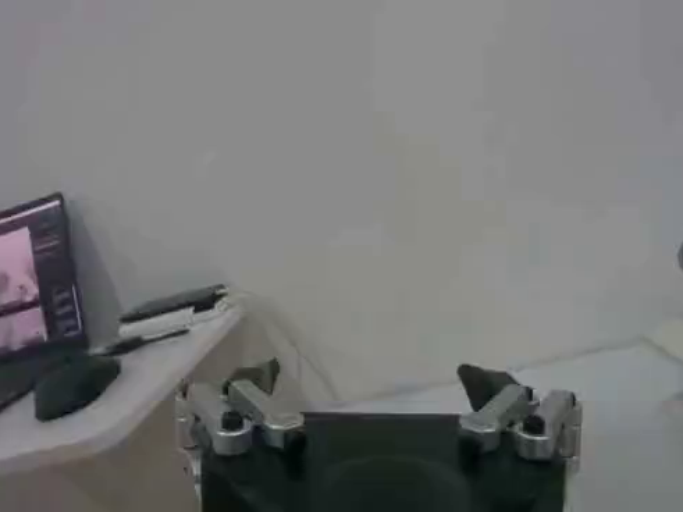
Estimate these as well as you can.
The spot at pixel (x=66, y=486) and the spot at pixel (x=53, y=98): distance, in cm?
Close to 71.7 centimetres.
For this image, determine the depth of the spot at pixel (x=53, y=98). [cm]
I'd say 71.6 centimetres.
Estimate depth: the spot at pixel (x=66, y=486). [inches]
Somewhere near 34.9 inches.
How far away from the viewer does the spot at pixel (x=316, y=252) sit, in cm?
I'd say 70.1 centimetres.
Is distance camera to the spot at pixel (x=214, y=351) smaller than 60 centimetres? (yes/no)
no
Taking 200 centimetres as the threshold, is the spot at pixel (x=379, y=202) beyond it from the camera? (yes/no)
no
